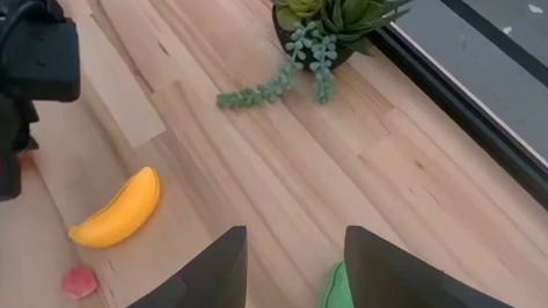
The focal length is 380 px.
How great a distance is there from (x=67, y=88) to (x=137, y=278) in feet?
0.579

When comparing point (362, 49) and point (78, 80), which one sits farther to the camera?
point (362, 49)

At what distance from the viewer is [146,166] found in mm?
385

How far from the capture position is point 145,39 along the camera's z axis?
0.458 meters

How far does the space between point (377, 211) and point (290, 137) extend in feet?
0.378

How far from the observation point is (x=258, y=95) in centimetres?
40.9

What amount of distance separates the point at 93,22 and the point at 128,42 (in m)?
0.060

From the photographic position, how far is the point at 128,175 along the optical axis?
381 mm

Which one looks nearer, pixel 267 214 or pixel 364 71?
pixel 267 214

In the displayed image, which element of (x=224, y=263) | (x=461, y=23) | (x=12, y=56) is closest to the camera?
(x=224, y=263)

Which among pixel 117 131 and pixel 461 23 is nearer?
pixel 117 131

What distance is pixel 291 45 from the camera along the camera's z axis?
0.374 meters

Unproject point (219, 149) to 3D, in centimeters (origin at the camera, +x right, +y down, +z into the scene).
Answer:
(-5.7, -0.4, 39.2)

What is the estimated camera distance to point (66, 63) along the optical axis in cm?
26.7

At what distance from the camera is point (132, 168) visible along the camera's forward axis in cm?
38.4

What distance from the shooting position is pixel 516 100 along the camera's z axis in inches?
55.95

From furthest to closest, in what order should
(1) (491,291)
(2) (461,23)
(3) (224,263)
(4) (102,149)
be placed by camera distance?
(2) (461,23) → (4) (102,149) → (1) (491,291) → (3) (224,263)

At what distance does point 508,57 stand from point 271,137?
1484mm

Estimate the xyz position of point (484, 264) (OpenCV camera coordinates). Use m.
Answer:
(0.192, 0.101, 0.338)

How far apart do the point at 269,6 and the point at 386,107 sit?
19.5cm

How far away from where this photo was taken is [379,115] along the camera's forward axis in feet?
1.332

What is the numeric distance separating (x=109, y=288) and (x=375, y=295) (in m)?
0.317

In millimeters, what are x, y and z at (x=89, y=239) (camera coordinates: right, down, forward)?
(-164, 76, 326)
